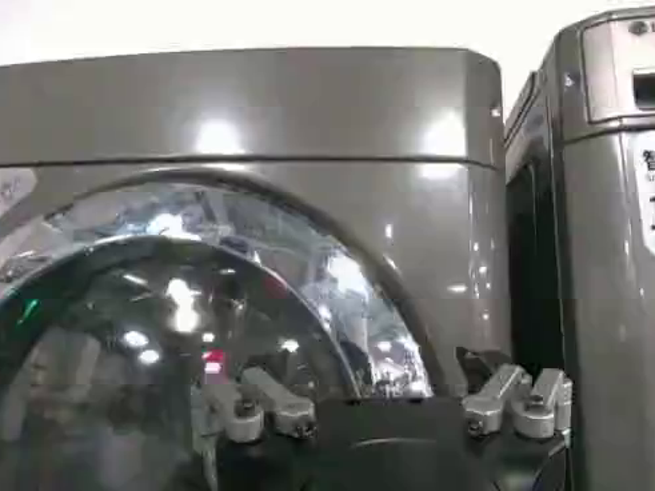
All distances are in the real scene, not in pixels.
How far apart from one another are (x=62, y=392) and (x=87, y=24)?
2.850 ft

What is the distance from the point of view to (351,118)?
522 mm

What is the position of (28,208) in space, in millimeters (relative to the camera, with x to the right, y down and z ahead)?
(-334, -41, 515)

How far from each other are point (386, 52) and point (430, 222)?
23.0cm

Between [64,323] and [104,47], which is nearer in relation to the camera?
[64,323]

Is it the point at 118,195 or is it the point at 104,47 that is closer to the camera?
the point at 118,195

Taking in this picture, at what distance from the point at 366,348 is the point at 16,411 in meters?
0.38

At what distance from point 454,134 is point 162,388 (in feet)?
1.43

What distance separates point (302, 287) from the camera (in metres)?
0.46

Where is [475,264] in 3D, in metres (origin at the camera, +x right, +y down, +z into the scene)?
(0.165, 0.021, 0.482)

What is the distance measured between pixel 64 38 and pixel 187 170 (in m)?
0.73

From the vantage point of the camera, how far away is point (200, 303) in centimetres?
49.3

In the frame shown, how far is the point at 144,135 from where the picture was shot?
1.692ft

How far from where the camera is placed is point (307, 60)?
0.56m

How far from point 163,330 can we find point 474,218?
36.6 centimetres

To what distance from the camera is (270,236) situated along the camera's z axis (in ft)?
1.58

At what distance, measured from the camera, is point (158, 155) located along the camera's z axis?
1.663ft

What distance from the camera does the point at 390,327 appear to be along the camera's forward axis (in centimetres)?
45.1

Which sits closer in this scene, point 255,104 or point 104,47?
point 255,104

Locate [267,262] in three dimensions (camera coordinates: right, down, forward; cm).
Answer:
(-6.2, 1.8, 47.1)

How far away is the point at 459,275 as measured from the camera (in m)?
0.48
